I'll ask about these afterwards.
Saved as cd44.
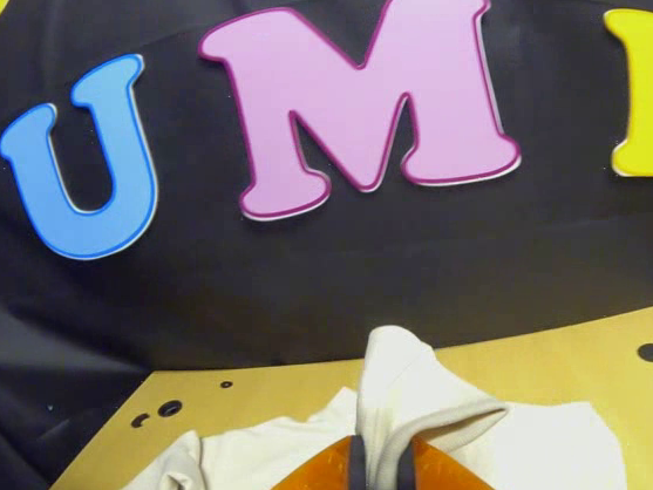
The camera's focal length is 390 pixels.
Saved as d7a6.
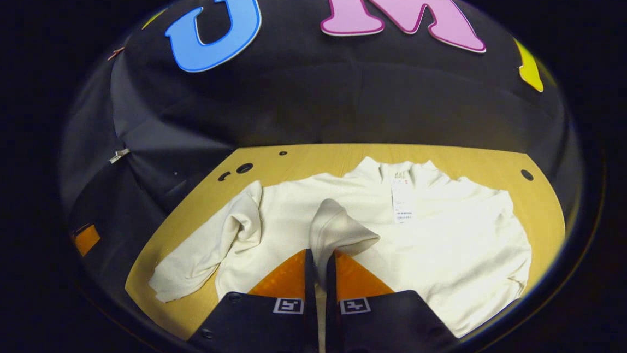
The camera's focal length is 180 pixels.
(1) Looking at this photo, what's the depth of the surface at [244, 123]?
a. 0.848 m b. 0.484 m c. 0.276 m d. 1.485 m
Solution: b. 0.484 m
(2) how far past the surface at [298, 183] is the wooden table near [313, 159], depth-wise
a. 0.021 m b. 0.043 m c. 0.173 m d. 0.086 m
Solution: d. 0.086 m
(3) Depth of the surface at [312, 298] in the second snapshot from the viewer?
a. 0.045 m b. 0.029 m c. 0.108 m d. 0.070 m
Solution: d. 0.070 m
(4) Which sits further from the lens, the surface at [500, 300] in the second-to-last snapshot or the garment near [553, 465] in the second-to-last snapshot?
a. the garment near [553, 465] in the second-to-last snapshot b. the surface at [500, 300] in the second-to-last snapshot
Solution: b. the surface at [500, 300] in the second-to-last snapshot
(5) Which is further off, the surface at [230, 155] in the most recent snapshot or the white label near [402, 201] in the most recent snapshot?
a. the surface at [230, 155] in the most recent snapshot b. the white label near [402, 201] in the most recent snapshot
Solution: a. the surface at [230, 155] in the most recent snapshot
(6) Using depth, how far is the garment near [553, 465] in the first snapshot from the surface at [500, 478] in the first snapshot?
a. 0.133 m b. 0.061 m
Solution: b. 0.061 m
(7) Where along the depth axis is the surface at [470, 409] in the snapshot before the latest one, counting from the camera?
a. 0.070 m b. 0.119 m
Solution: b. 0.119 m
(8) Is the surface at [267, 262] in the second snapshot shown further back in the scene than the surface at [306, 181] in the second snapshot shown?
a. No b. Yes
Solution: a. No
